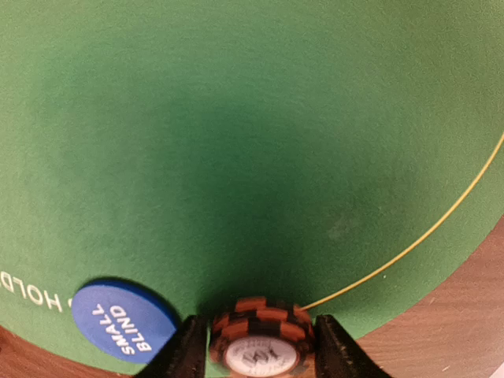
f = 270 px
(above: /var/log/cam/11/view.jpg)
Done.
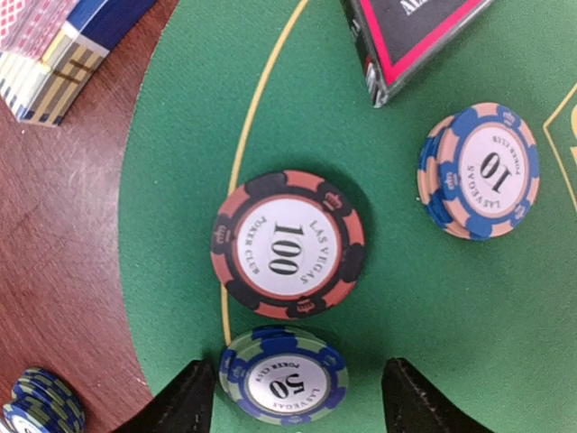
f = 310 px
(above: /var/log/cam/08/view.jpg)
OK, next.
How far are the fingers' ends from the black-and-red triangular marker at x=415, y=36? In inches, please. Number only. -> 4.3
